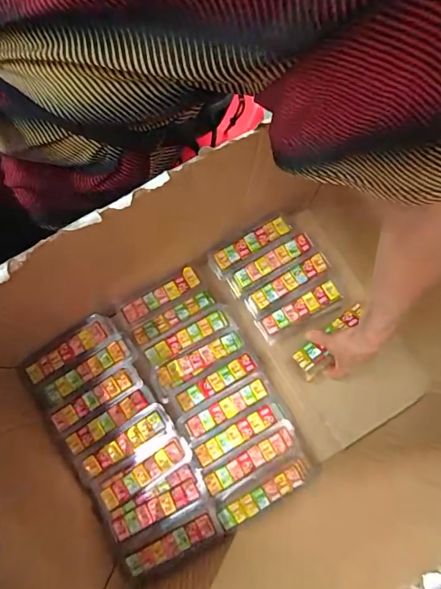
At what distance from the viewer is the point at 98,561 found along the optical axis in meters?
0.455

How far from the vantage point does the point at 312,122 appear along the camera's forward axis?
24.1 cm

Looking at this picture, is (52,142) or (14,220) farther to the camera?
(14,220)

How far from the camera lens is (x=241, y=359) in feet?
1.853

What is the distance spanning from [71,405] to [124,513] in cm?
15.9

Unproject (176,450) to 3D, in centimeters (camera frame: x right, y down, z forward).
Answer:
(-6.2, 21.5, 53.0)

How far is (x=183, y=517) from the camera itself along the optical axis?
50.7cm

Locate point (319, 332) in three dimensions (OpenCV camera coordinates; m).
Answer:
(0.132, 0.052, 0.534)

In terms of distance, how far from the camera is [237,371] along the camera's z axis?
56.2 centimetres

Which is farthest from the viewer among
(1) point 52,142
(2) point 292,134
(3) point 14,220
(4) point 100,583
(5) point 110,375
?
(3) point 14,220

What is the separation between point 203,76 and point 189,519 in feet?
1.659

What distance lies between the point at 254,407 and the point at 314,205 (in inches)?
12.76

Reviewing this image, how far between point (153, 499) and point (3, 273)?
36.4 centimetres

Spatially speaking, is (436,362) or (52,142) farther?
(436,362)

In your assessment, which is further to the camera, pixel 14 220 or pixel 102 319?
pixel 14 220

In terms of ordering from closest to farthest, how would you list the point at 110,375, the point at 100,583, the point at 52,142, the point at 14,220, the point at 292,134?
the point at 292,134 → the point at 52,142 → the point at 100,583 → the point at 110,375 → the point at 14,220

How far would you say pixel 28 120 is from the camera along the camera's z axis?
32.8 cm

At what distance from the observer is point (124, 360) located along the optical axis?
54.9cm

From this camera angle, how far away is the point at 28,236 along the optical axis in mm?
626

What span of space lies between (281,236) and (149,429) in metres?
0.335

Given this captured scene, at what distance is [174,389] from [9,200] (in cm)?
40.3

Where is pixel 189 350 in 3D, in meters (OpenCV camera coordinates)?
(-0.046, 0.080, 0.559)

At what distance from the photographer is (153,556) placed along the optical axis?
490 millimetres
